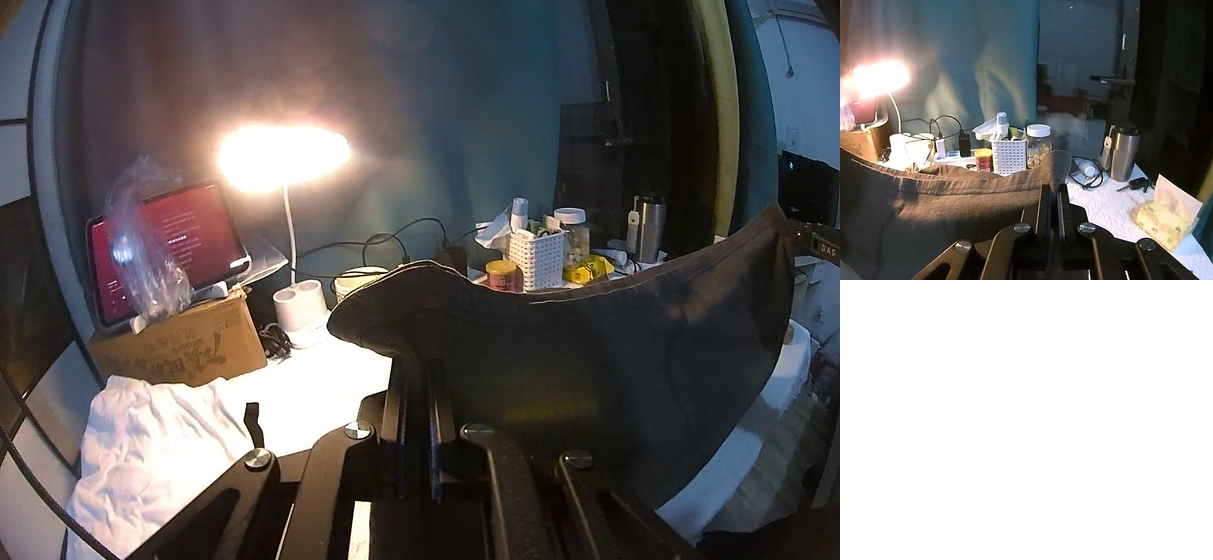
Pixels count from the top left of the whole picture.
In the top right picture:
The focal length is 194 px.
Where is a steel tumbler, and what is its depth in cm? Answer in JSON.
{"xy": [1124, 154], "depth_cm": 51.8}
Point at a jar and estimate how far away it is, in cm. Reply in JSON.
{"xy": [1038, 145], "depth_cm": 53.3}
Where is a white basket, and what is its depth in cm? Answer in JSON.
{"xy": [1010, 154], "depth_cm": 53.1}
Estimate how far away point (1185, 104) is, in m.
0.626
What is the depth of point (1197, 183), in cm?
61.2
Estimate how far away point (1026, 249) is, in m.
0.067
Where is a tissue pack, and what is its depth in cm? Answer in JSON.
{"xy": [1165, 216], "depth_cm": 32.3}
